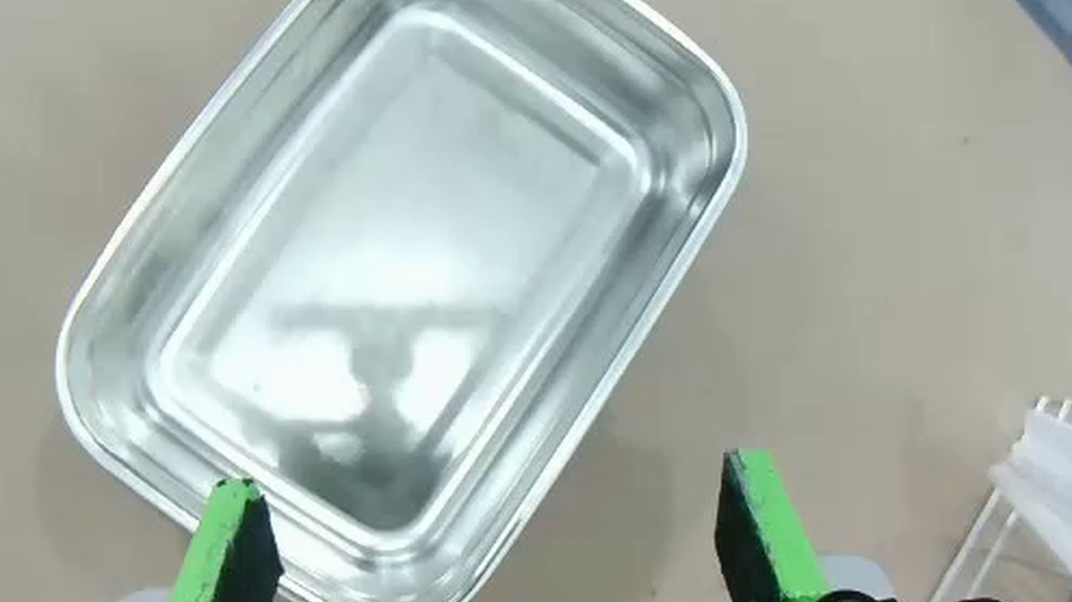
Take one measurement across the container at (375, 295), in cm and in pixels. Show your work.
Physical size ~ 13.5 cm
Opposite edges: (198, 120), (608, 395)
Size in pixels = sqrt((608 - 198)**2 + (395 - 120)**2) = 494 px
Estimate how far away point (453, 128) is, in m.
0.26
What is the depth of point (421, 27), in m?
0.26
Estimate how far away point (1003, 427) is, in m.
0.29
